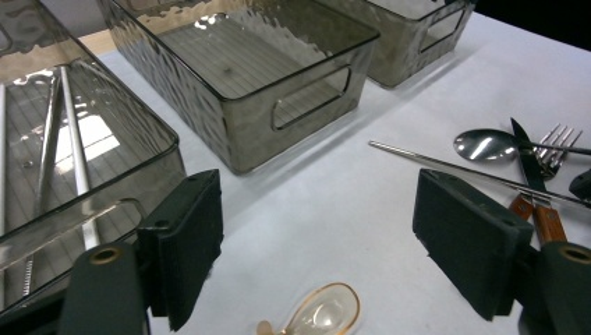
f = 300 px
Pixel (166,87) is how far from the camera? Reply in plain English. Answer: Somewhere near 26.8 cm.
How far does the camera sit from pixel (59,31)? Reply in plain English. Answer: The depth is 25.8 cm.
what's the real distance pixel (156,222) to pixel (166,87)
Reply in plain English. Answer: Straight line: 23.3 cm.
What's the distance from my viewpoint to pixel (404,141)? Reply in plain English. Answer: The camera is 28.0 cm from pixel (404,141).
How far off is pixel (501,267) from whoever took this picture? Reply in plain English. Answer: Somewhere near 6.7 cm.
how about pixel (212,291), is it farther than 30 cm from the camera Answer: no
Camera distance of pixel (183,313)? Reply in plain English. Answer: Maybe 7.0 cm.
